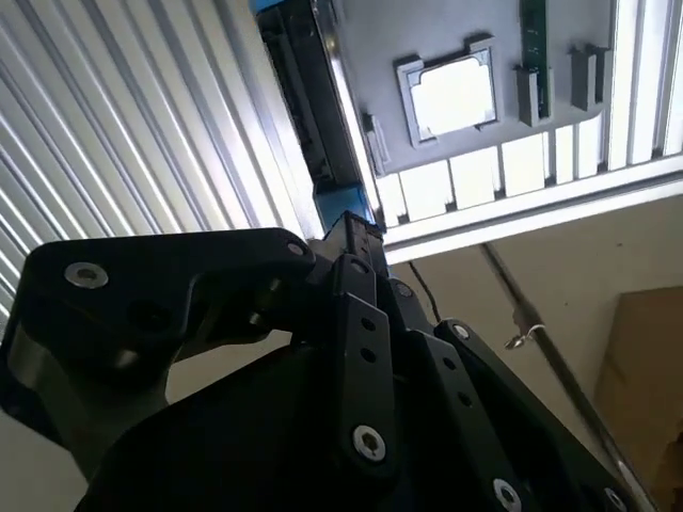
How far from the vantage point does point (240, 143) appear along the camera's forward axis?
314 mm

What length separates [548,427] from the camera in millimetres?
86

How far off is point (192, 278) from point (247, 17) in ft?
0.816

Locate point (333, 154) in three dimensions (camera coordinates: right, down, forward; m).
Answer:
(-0.003, -0.040, 0.160)

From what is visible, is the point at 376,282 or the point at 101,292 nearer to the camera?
the point at 101,292

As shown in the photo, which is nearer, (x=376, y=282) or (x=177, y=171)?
(x=376, y=282)

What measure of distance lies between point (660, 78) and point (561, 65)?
0.077 m

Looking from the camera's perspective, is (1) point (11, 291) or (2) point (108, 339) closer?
(2) point (108, 339)

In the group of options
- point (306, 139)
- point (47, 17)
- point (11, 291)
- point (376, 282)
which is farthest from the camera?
point (11, 291)

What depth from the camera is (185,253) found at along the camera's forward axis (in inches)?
3.38

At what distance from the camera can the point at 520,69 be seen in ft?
0.896

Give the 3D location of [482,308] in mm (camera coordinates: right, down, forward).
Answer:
(476, 166, 1420)

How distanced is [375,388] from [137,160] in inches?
12.25

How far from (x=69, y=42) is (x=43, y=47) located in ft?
0.062

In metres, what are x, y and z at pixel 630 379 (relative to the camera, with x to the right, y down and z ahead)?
(0.968, 0.402, 1.402)

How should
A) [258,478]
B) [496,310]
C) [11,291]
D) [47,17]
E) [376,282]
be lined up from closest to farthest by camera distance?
[258,478]
[376,282]
[47,17]
[11,291]
[496,310]

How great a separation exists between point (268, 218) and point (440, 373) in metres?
0.282

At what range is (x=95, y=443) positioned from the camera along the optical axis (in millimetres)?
60

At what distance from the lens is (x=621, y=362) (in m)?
1.437

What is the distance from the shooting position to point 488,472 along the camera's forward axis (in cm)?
6.5

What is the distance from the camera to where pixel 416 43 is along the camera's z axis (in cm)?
27.1

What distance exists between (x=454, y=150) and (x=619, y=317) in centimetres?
145.4

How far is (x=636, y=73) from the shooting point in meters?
0.289
